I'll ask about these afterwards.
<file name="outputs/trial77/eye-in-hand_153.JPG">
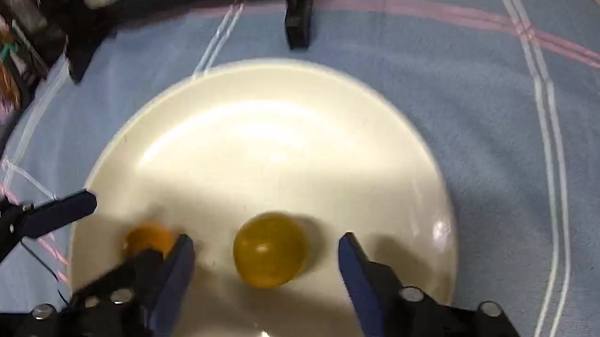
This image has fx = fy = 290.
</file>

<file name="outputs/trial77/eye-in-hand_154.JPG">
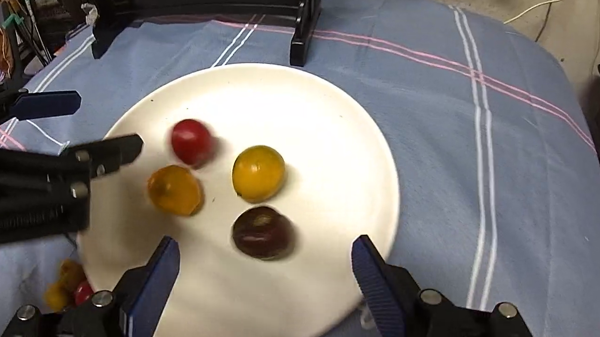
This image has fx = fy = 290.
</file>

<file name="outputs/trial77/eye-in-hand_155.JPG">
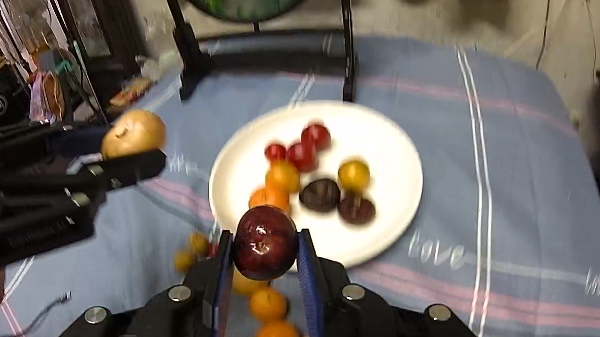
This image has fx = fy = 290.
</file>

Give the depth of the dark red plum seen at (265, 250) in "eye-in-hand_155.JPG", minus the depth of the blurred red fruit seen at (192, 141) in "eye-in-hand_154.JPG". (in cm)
-11.2 centimetres
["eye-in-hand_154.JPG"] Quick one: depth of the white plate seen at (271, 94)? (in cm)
27.1 centimetres
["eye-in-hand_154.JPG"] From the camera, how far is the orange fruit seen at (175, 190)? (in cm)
20.3 centimetres
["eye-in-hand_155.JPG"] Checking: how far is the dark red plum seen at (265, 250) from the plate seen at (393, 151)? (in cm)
29.0 centimetres
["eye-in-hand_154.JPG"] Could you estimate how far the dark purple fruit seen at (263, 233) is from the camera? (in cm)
18.6 centimetres
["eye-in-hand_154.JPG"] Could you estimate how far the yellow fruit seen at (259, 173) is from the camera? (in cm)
20.1 centimetres
